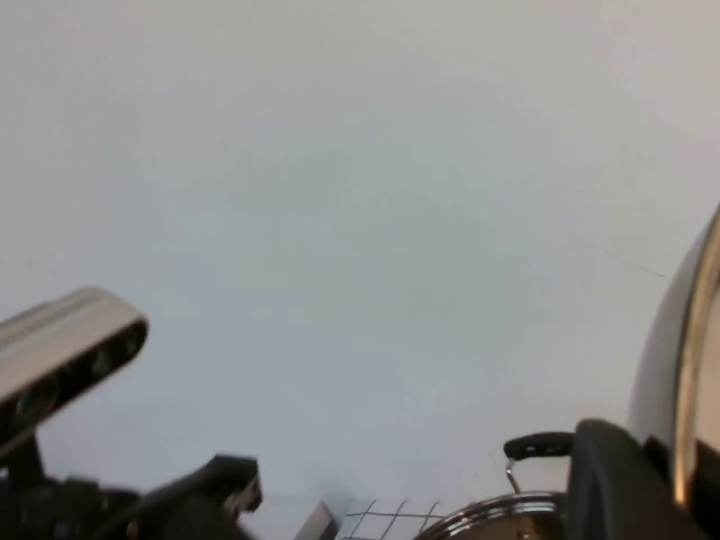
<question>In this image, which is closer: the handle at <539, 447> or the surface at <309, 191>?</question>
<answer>handle at <539, 447></answer>
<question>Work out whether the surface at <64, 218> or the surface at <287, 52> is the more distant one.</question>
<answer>surface at <64, 218></answer>
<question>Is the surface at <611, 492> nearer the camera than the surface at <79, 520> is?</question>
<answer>Yes.</answer>
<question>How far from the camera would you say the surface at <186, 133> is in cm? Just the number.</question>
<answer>70.5</answer>
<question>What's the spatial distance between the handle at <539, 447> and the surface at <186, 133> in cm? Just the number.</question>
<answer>45.8</answer>
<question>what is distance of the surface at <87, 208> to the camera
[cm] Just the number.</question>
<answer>85.0</answer>
